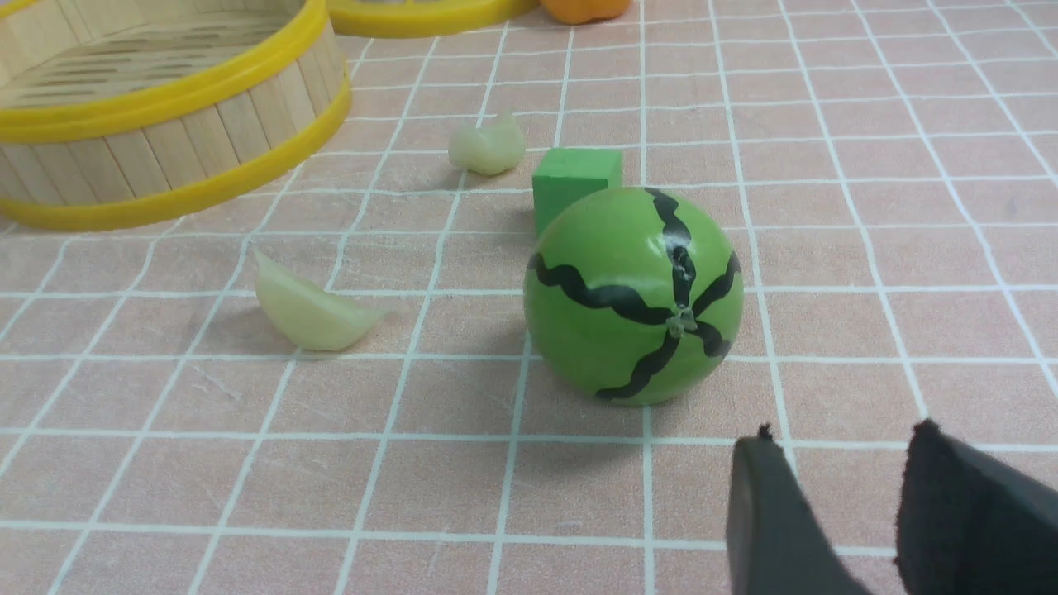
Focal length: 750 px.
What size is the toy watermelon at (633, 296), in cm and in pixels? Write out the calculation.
Real span ~ 7.3 cm
Opposite edges: (588, 392), (681, 197)
Span in pixels = sqrt((681 - 588)**2 + (392 - 197)**2) = 216 px
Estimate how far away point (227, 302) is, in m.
0.352
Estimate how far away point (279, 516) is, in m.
0.264
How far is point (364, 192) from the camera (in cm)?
40.6
